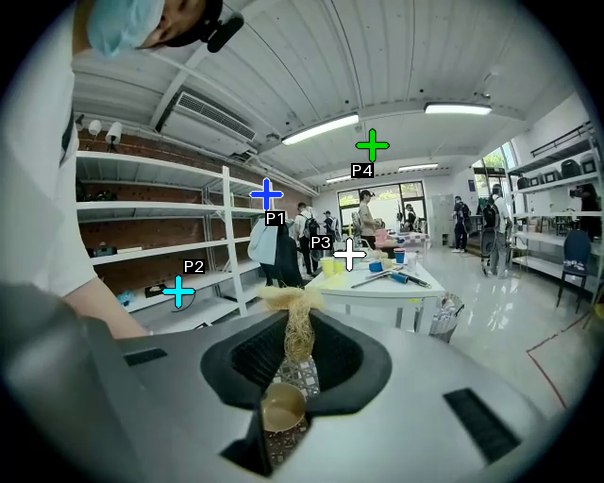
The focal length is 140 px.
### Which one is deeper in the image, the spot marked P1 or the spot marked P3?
The spot marked P1, it's more distant.

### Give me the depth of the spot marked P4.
Its depth is about 109.5 inches.

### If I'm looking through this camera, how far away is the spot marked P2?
43.0 inches, roughly.

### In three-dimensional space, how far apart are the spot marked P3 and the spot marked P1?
Roughly 115.4 inches.

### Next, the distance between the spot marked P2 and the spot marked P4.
approx 168.5 inches

